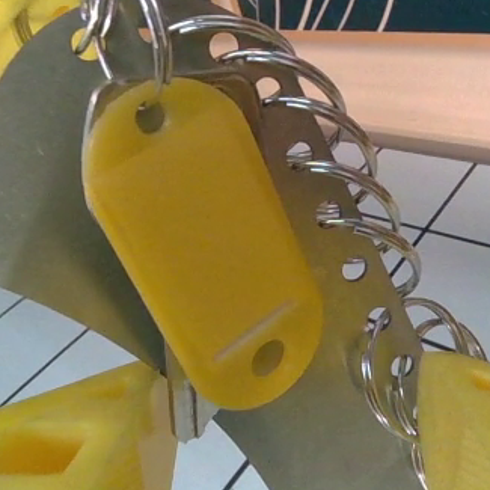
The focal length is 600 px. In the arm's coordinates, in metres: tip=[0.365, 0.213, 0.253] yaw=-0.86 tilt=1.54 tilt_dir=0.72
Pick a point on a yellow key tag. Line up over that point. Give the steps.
Yellow key tag: at (181, 192)
Where the gripper would land: (299, 387)
Gap right in the picture ≈ -0.006 m
Gap up in the picture ≈ 0.001 m
Picture right, in the arm's axes = (cos(yaw), sin(yaw)) = (cos(-0.86), sin(-0.86)) = (0.652, -0.758)
Picture up, in the arm's axes = (-sin(yaw), cos(yaw)) = (0.758, 0.652)
Move = gap right × picture right + gap up × picture up = -0.006 × (0.652, -0.758) + 0.001 × (0.758, 0.652) = (-0.003, 0.005) m
Target = tip + move = (0.365, 0.213) + (-0.003, 0.005) = (0.362, 0.218) m
Distance to move = √((-0.003)² + 0.005²) = 0.006 m
Lined up to begin with (within 0.02 m)? 0.006 < 0.02, so yes
